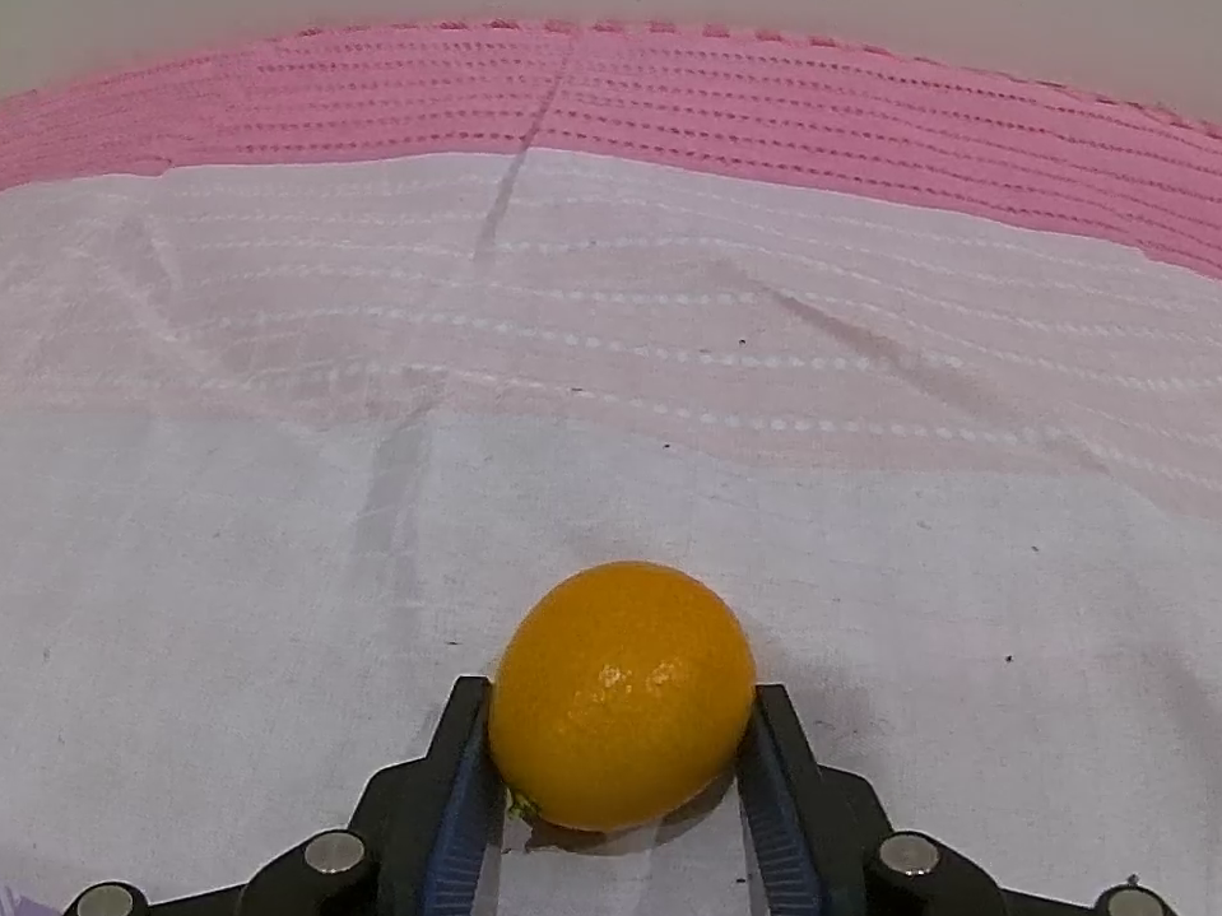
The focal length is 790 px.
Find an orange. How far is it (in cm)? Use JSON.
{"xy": [626, 678], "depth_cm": 9.4}
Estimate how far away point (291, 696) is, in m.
0.123
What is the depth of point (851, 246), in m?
0.210
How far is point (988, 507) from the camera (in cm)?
15.3
